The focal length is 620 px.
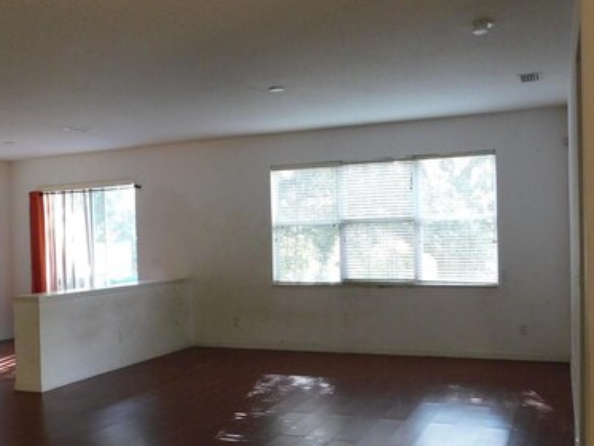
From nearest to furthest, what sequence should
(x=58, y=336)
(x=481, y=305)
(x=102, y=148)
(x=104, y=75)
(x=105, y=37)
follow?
(x=105, y=37) → (x=104, y=75) → (x=58, y=336) → (x=481, y=305) → (x=102, y=148)

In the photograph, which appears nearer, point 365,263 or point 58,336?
point 58,336

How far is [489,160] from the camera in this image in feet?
21.0

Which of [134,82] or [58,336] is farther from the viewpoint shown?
[58,336]

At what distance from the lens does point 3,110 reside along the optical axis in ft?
17.4

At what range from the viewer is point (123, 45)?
3.72 metres

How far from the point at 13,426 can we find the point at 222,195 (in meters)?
3.84

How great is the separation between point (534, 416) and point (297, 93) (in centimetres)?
303

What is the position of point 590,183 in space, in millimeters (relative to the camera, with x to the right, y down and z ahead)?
(1052, -136, 2330)

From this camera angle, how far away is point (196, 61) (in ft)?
13.5

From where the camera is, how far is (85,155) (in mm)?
8081

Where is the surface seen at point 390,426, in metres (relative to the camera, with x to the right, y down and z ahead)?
(0.63, 1.37, 4.14)

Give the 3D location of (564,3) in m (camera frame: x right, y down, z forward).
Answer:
(1.40, -1.15, 3.46)

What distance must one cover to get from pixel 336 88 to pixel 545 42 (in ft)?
5.16

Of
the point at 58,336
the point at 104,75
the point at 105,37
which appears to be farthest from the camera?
the point at 58,336

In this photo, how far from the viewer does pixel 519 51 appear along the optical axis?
4287 millimetres

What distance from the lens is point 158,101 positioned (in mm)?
5198

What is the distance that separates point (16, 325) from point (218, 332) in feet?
8.85

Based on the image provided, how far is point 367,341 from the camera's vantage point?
22.2 feet

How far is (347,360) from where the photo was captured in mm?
6388

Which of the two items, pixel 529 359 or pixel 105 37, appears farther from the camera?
pixel 529 359

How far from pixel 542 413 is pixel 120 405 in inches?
124

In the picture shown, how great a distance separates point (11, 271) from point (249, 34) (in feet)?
20.9
